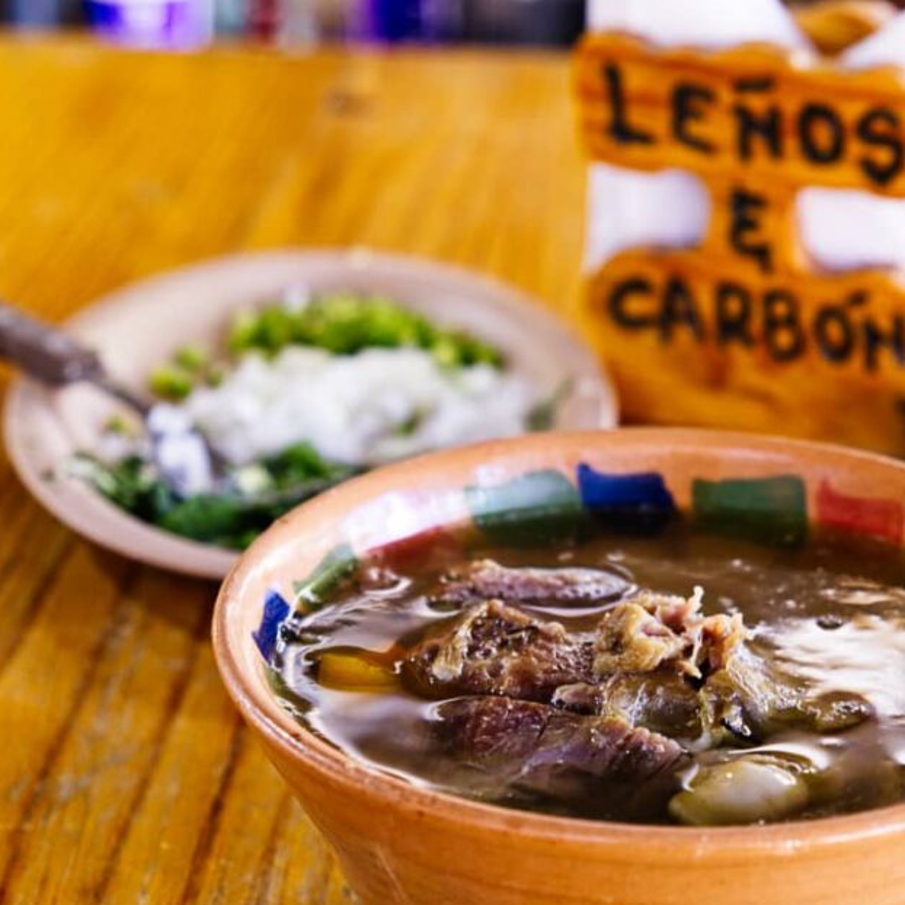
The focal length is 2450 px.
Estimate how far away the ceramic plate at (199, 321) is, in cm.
76.9
